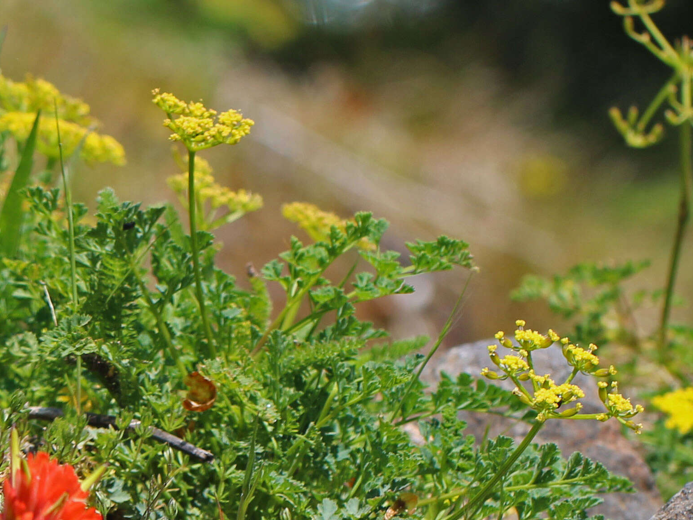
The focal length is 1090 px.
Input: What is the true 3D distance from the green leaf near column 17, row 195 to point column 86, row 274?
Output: 6.9cm
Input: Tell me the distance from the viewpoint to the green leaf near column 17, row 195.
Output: 38.4cm
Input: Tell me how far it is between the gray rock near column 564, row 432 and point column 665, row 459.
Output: 7.4cm
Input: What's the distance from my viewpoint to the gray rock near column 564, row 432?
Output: 43.0cm
